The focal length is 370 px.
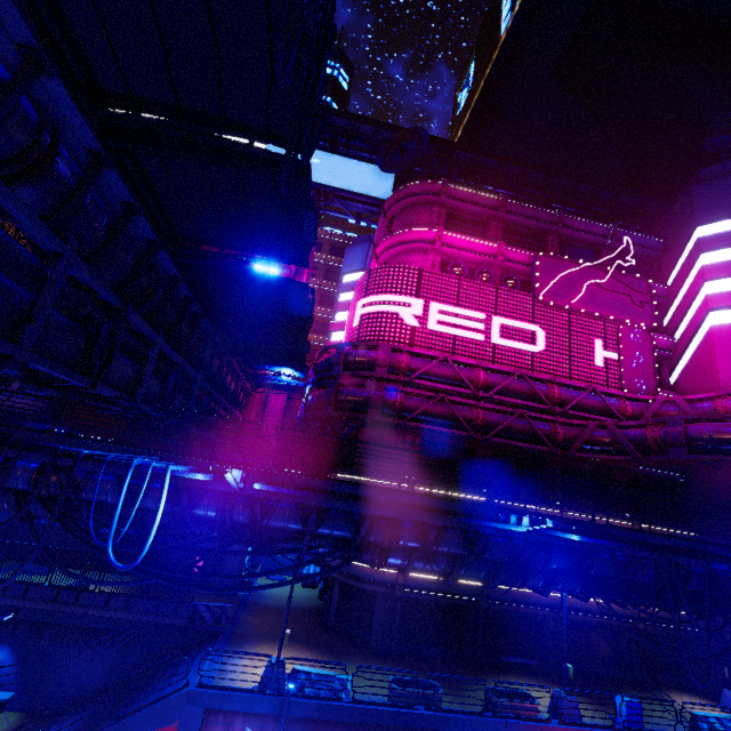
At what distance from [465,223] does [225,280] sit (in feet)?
77.9

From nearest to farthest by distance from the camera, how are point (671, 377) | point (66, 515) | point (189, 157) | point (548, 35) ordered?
point (189, 157) < point (66, 515) < point (671, 377) < point (548, 35)

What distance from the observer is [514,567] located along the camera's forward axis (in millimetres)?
11461

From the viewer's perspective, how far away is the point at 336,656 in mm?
18953

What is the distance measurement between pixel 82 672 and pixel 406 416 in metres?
20.8

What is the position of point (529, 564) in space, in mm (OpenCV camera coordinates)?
(4947, 6015, 11031)

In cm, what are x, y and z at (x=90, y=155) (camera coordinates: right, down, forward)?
(-579, -442, 770)

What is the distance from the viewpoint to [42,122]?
6512mm

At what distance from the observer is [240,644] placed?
18484 millimetres

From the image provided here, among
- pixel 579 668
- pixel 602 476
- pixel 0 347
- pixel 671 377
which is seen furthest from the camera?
pixel 671 377

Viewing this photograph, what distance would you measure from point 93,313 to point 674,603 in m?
20.8

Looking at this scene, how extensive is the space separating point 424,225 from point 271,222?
22114mm

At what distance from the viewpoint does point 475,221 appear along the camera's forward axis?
30484 millimetres

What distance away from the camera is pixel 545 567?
11641 millimetres

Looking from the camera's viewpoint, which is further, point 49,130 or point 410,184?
point 410,184

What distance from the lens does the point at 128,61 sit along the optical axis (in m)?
6.29

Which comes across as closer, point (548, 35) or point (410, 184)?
point (410, 184)

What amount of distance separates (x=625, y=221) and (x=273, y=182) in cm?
4649

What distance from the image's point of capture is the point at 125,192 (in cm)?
873

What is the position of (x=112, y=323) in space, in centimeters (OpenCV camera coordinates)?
(-651, -107, 941)

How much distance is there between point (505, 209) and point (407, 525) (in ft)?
90.2

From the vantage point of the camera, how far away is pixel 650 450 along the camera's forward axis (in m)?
19.6

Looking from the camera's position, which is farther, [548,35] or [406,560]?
[548,35]
